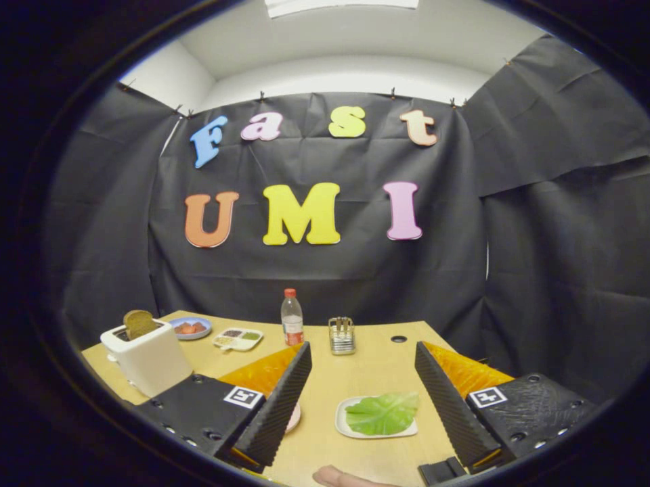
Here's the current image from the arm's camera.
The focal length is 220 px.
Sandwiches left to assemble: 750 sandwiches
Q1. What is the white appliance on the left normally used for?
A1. Toasting slices of bread

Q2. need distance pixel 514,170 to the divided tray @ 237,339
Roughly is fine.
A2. 129 cm or so.

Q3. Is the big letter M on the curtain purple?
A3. No, the M is yellow.

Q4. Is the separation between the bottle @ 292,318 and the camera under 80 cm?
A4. yes

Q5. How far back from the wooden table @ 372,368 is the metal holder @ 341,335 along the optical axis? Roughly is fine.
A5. I'd say 12 cm.

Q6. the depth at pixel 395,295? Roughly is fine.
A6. 93 cm from the camera.

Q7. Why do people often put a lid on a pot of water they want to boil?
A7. A lid traps the heat so the water boils sooner.

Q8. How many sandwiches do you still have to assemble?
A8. 750 sandwiches

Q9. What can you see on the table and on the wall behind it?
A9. Toaster, bread, bottle, lettuce, dishes, metal holder, colourful letters

